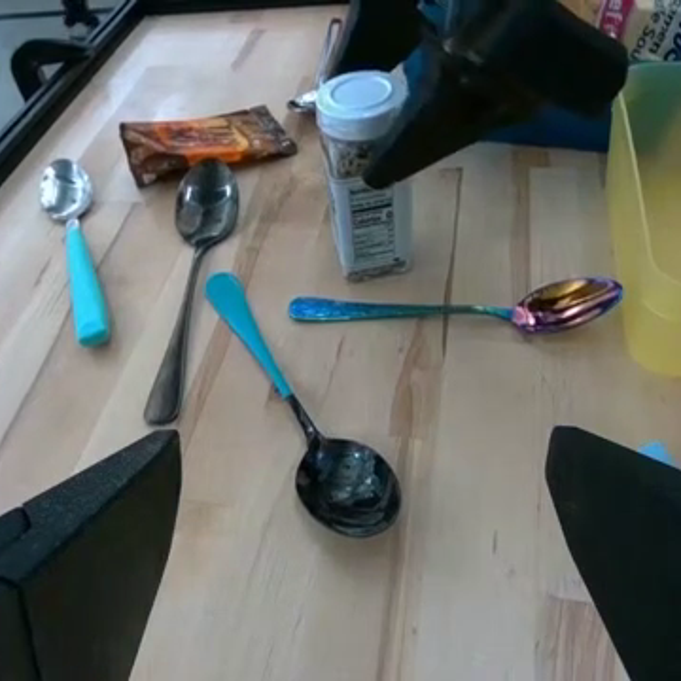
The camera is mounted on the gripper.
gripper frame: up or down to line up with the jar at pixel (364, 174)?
up
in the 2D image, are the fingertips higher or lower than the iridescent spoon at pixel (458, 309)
lower
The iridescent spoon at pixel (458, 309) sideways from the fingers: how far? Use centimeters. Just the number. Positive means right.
7.1
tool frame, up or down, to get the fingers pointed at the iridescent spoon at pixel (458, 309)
down
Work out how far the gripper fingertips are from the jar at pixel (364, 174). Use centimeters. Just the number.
20.5
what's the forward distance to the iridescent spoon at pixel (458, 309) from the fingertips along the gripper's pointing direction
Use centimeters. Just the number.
22.8
